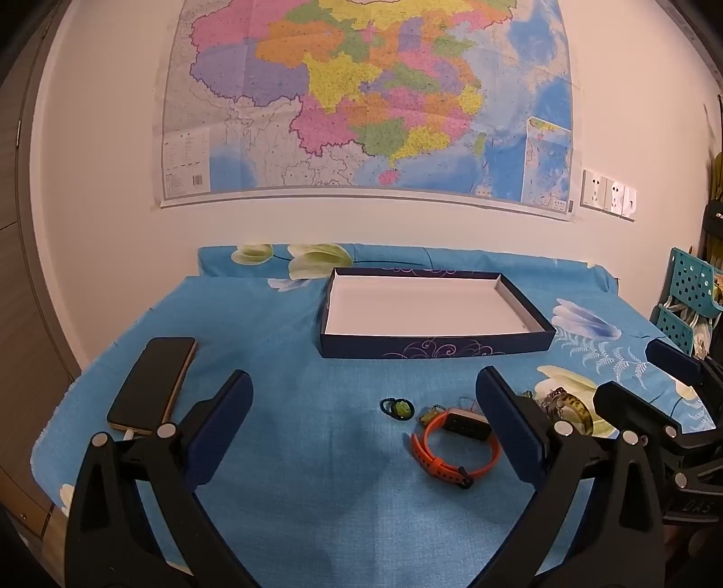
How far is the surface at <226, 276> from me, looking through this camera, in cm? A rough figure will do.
52 cm
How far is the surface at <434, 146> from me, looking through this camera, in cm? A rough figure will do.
45 cm
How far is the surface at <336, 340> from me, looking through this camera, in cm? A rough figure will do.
29 cm
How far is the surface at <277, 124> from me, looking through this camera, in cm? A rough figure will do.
43 cm
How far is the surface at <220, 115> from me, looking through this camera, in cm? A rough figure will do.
41 cm
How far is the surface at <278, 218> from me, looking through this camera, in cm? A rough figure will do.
51 cm
